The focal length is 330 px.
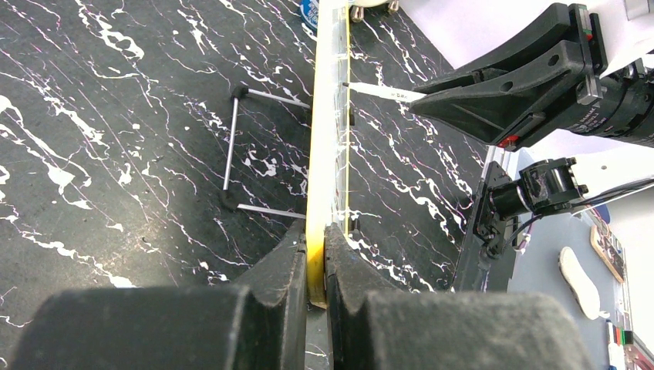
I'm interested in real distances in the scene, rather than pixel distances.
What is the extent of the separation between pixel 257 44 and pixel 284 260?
420 mm

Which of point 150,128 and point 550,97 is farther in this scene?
point 150,128

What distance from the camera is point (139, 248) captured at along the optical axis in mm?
294

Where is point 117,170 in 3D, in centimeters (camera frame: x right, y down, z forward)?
(-18.8, -1.6, 30.5)

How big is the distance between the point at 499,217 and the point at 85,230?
2.061 feet

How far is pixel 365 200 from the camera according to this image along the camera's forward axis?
0.46 metres

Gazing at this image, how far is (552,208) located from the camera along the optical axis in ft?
1.74

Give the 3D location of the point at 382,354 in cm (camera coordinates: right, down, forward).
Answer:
(0.6, 1.5, 3.1)

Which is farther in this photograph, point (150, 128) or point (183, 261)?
point (150, 128)

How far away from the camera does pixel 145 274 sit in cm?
29.0

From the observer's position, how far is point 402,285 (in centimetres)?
44.6

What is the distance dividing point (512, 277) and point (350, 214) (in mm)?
363

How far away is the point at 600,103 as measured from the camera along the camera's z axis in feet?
0.78

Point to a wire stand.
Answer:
(231, 147)

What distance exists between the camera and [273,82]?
0.44 m

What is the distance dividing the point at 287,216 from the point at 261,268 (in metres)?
0.30

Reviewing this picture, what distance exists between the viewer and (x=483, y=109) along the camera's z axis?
27.2cm

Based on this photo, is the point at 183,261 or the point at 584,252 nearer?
the point at 183,261
